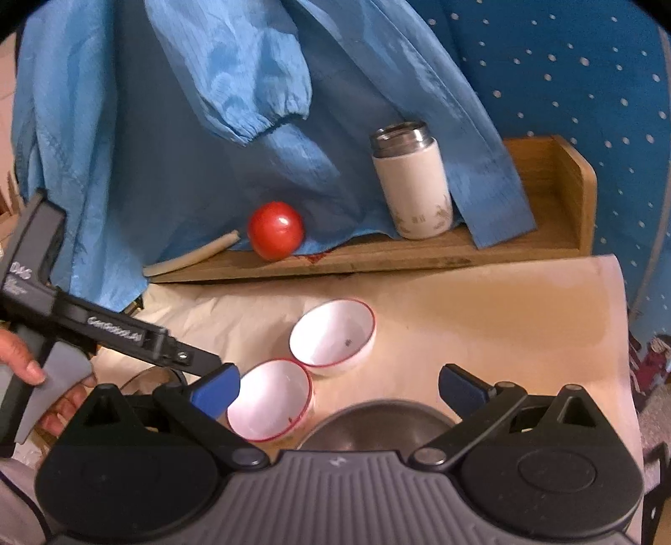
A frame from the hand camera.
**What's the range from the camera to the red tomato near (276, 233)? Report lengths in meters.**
0.349 m or so.

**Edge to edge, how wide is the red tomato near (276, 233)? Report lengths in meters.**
Somewhere near 0.066 m.

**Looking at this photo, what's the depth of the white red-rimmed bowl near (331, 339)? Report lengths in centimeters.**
The depth is 32.9 cm.

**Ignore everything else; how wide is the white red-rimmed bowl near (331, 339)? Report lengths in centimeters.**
8.6 cm or so.

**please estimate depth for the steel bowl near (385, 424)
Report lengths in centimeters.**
It's about 19.5 cm away.

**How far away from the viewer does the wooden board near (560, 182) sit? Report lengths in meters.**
I'd say 0.248 m.

